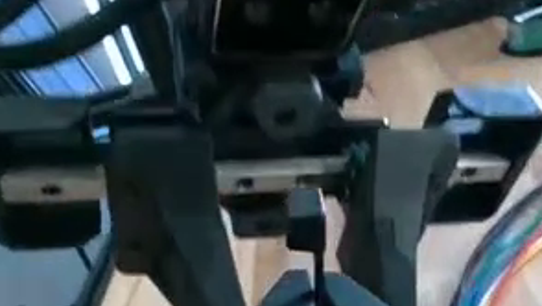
| pixel (522, 111) distance from lens | 192 mm. |
| farther from viewpoint pixel (404, 131) vs pixel (493, 286) | Pixel (493, 286). |
| 3D distance between pixel (404, 131) and pixel (284, 200) | 46 mm. |
| pixel (419, 139) observed depth | 181 mm. |
| lens-to-pixel (284, 200) distance | 200 mm. |
| pixel (183, 220) camera distance | 157 mm. |
